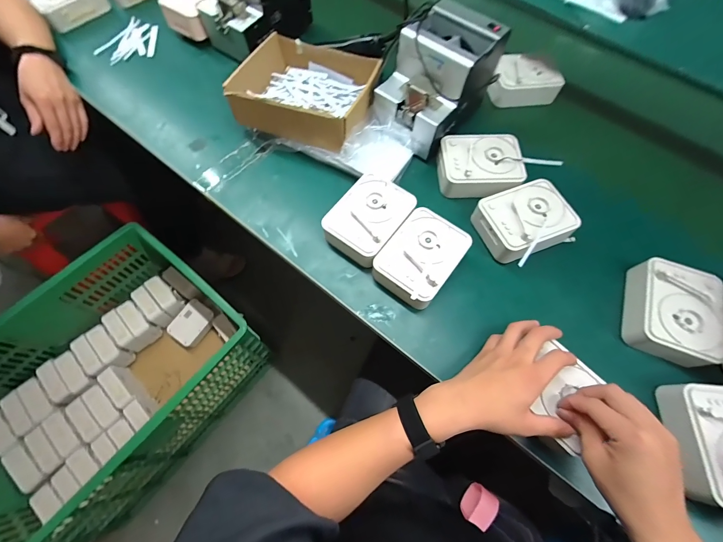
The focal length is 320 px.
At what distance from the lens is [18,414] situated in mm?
844

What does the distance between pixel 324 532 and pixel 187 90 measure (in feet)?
2.50

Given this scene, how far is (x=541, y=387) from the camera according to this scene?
13.48 inches

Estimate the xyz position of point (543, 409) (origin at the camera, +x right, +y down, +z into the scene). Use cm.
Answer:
(21.4, 16.3, 37.9)

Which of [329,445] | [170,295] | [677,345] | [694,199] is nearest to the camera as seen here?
[329,445]

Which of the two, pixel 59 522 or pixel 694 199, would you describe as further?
pixel 694 199

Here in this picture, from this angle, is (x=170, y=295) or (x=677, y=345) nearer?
(x=677, y=345)

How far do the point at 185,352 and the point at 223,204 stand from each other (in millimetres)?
669

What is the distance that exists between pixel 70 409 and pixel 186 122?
82.7 cm

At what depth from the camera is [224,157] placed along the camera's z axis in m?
0.57

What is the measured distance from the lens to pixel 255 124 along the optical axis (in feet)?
1.83

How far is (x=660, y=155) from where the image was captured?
0.73 meters

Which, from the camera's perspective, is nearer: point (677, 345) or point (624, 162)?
point (677, 345)

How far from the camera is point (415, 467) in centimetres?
52.0

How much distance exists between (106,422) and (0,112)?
0.78 meters

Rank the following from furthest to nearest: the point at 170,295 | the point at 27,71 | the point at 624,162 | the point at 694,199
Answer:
the point at 170,295 > the point at 624,162 > the point at 694,199 > the point at 27,71

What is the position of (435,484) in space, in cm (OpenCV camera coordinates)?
(11.6, 33.3, 50.2)

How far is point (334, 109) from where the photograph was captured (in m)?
0.58

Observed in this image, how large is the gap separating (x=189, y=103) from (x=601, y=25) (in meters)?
0.99

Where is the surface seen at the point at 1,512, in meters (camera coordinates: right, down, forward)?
(-0.812, 0.545, 0.725)

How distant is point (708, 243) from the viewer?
808mm

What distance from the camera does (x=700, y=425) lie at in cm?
37.0

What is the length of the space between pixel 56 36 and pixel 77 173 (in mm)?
285
